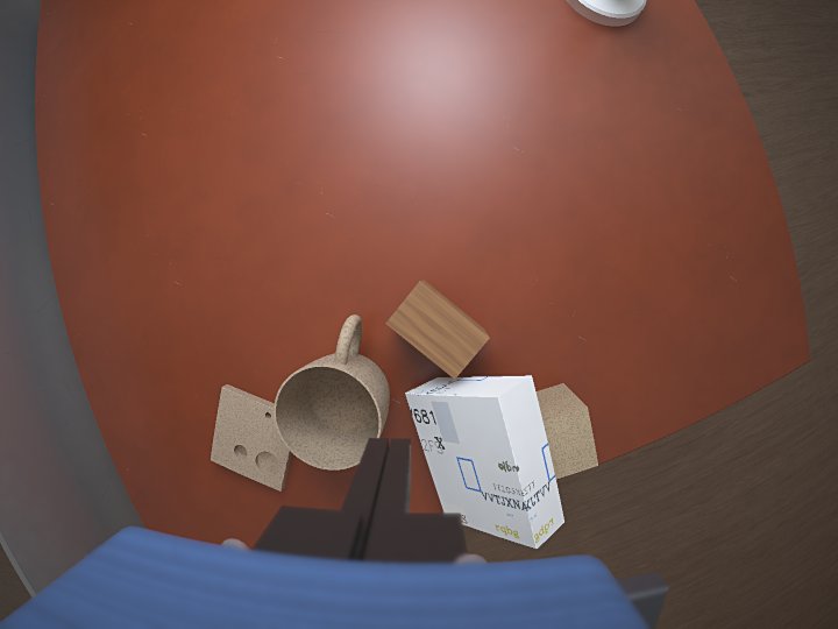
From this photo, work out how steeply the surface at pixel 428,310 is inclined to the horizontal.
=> 0°
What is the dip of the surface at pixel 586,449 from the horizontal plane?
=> 0°
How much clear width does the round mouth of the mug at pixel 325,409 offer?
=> 8.3 cm
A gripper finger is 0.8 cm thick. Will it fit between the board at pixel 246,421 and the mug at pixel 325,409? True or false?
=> True
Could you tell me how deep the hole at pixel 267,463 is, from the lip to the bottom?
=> 0.6 cm
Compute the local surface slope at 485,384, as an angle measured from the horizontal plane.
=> 90°
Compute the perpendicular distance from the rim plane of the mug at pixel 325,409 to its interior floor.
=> 7.0 cm
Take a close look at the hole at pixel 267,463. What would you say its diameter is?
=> 2.6 cm
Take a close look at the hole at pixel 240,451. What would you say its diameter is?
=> 1.5 cm
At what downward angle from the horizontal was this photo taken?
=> 83°
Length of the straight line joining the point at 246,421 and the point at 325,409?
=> 8.2 cm
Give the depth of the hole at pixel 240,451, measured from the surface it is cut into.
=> 0.9 cm
